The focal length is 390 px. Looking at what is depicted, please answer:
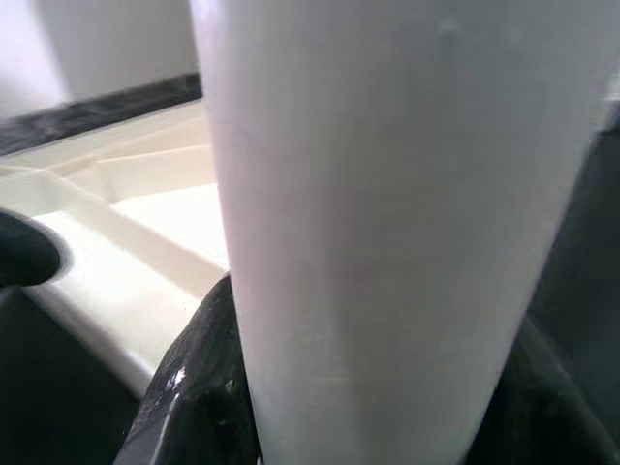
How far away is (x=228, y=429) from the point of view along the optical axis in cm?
5.7

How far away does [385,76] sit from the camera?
0.131ft

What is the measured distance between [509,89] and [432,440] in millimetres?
47

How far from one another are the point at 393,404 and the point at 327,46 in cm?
4.5

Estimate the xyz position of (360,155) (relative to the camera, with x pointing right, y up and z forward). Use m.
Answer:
(0.006, 0.008, 0.044)

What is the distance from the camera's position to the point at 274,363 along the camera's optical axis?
54 millimetres

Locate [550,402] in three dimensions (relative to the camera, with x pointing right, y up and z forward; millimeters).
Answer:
(34, -24, 55)

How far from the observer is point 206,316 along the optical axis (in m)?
0.067

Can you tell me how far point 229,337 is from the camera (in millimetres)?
62

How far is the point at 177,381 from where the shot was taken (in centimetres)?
5.7

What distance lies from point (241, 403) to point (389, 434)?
2.2 centimetres

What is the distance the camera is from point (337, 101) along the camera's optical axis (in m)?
0.042

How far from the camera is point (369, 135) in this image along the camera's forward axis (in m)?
0.043

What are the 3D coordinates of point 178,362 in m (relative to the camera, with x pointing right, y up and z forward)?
(-0.020, -0.021, 0.060)

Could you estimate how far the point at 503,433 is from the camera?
0.057m

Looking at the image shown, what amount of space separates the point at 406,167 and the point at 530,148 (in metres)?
0.014

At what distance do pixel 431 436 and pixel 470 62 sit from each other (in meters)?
0.049
